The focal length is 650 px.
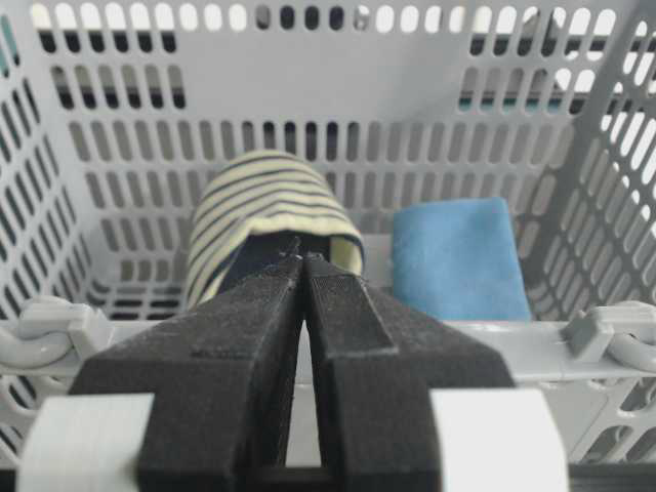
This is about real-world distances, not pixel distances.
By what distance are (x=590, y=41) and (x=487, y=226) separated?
0.142 metres

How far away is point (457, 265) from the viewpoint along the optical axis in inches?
16.58

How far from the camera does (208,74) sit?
17.12 inches

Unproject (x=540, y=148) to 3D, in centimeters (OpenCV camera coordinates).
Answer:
(17.3, -7.2, 50.1)

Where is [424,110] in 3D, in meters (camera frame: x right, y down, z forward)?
(0.077, -0.093, 0.463)

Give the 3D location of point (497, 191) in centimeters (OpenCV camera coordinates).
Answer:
(14.4, -4.0, 51.9)

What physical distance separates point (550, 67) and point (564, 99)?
35mm

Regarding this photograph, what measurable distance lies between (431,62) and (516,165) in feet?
0.402

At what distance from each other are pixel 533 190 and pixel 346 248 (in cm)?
20.2

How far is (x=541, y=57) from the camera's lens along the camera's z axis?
44.2 cm

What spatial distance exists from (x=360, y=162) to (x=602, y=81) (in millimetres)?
177

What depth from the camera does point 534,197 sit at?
531 mm

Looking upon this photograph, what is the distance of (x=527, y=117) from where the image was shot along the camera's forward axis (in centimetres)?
47.7

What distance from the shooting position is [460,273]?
0.416 meters

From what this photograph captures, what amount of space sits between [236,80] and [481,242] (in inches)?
7.75

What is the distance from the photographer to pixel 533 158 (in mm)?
510

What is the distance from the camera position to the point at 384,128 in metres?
0.472

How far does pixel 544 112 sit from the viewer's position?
476mm
